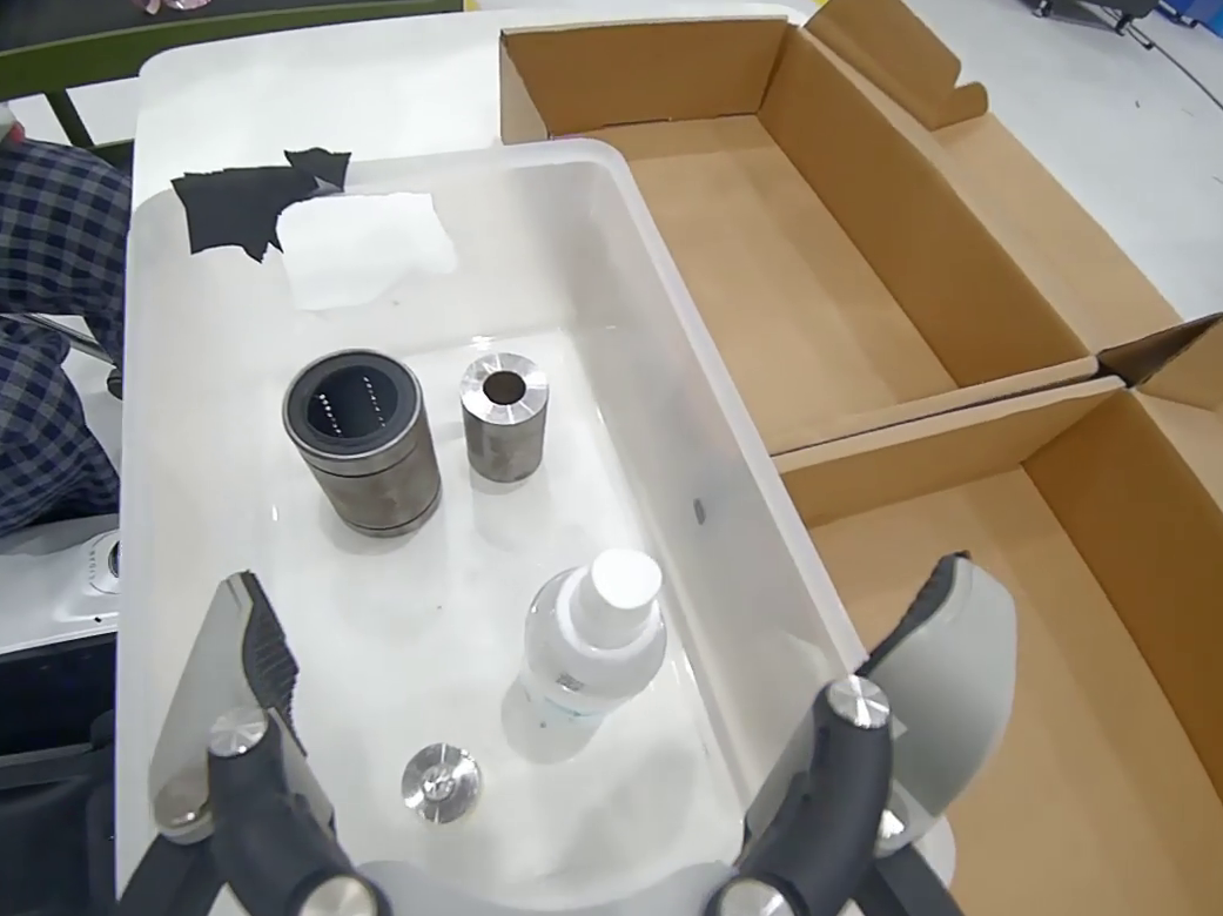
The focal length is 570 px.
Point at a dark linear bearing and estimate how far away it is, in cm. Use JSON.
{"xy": [361, 444], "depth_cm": 20.4}
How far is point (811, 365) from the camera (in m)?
0.323
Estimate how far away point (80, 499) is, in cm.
50.4
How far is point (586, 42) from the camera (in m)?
0.344
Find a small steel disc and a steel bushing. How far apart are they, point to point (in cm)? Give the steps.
Small steel disc: pixel (438, 783), depth ≈ 22.6 cm
Steel bushing: pixel (502, 419), depth ≈ 23.6 cm
Difference in the image plane ≈ 15.0 cm
Depth difference = 23.6 - 22.6 = 1.0 cm
Straight-line distance = √(difference in the image plane² + depth difference²) = √(15.0² + 1.0²) = 15.0 cm
